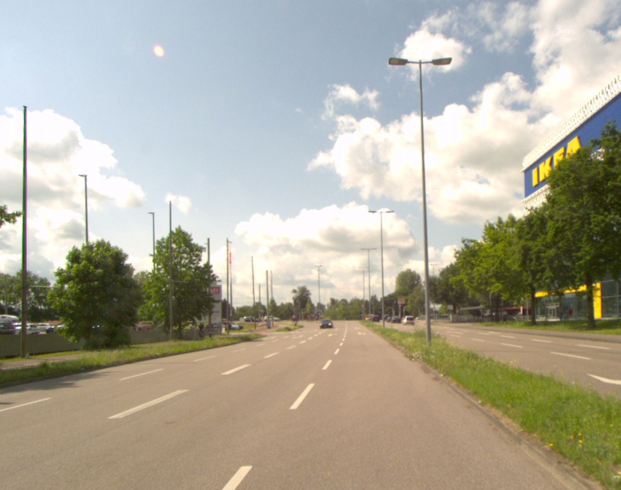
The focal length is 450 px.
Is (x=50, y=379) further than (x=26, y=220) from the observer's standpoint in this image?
No

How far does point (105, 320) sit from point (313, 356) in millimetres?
15870

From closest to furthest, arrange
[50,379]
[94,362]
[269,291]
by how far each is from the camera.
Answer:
[50,379], [94,362], [269,291]

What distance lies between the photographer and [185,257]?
43179mm

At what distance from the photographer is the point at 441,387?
939 cm

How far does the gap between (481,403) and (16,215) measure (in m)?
18.0

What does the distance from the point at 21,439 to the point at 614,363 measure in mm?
14570

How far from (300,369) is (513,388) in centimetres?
821

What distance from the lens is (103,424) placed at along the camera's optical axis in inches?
312

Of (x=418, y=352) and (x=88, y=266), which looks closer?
(x=418, y=352)

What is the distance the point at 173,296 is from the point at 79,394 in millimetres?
26562

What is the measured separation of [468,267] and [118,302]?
48.9m

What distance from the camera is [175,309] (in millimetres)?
40005

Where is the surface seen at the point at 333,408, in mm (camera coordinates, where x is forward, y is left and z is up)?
(7949, -464, -3018)

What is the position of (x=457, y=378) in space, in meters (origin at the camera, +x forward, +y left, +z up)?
(8.89, -3.13, -2.79)

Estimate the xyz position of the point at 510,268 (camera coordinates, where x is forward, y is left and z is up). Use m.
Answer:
(45.80, -21.27, -2.41)

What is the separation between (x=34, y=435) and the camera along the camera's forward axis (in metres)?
7.37

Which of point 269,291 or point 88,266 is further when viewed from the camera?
point 269,291

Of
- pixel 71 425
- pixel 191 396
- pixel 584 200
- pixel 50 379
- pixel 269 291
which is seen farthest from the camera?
pixel 269 291

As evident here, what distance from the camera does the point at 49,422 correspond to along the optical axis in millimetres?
8315

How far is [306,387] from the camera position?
10816mm

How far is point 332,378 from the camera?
39.8ft

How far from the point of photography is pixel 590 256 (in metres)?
32.5
